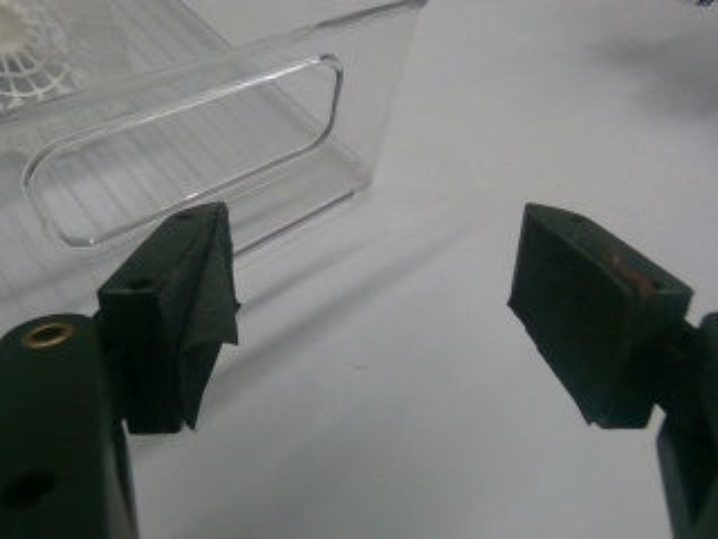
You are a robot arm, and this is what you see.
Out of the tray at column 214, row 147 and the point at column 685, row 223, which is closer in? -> The tray at column 214, row 147.
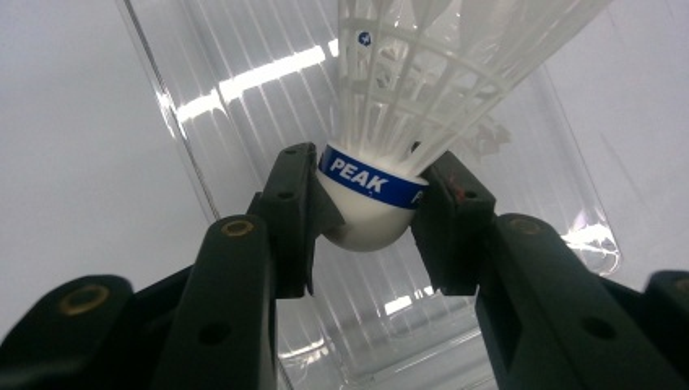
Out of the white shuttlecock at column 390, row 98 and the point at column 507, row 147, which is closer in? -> The white shuttlecock at column 390, row 98.
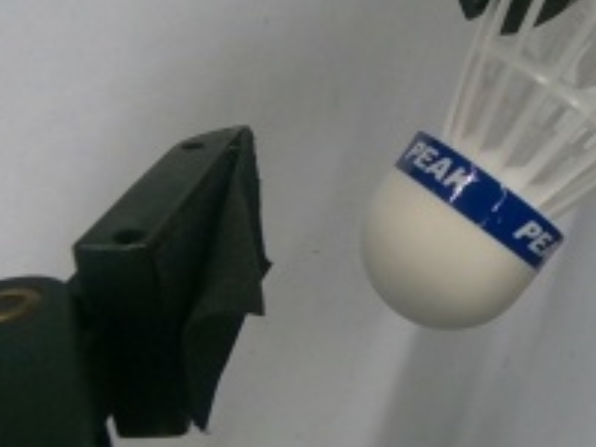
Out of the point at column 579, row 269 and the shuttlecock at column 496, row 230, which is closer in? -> The shuttlecock at column 496, row 230.
